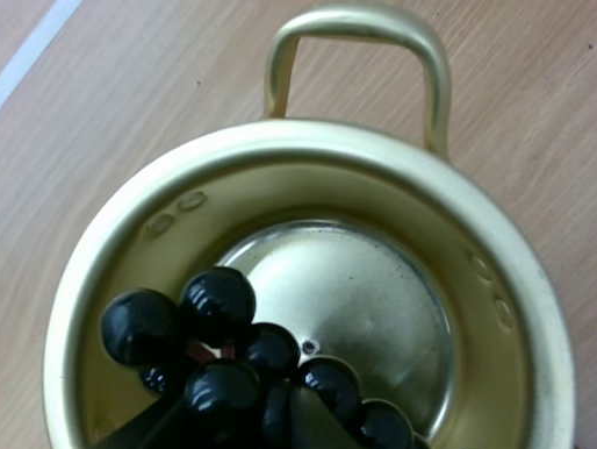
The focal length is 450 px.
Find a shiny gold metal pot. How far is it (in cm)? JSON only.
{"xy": [369, 249], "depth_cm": 19.5}
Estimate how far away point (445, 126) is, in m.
0.13
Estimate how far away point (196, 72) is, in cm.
21.5
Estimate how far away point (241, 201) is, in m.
0.17
